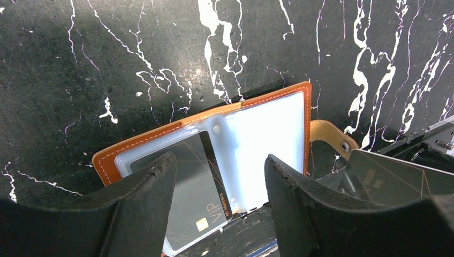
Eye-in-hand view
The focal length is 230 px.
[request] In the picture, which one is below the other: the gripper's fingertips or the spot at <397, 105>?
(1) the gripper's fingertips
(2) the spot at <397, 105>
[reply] 1
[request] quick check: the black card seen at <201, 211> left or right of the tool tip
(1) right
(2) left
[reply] 2
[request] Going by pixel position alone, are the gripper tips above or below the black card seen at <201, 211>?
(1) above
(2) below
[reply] 1
